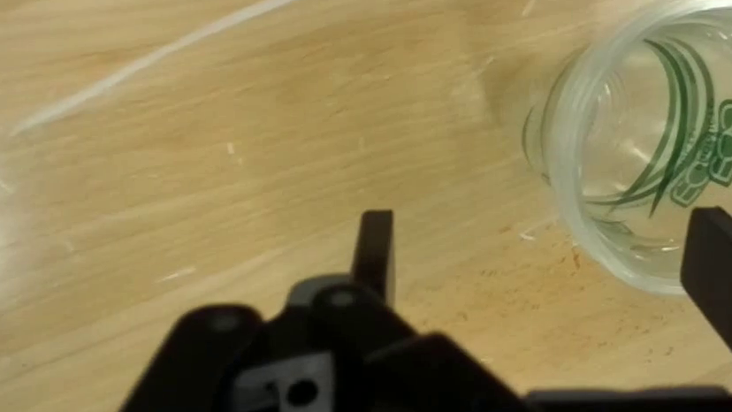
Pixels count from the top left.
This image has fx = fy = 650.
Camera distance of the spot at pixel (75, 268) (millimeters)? Around 299 millimeters
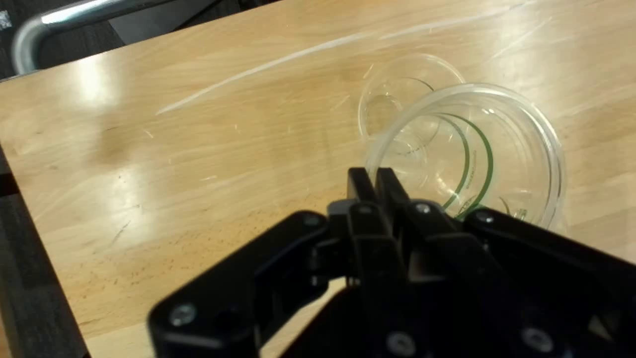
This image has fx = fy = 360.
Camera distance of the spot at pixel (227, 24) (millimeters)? Around 374 millimeters
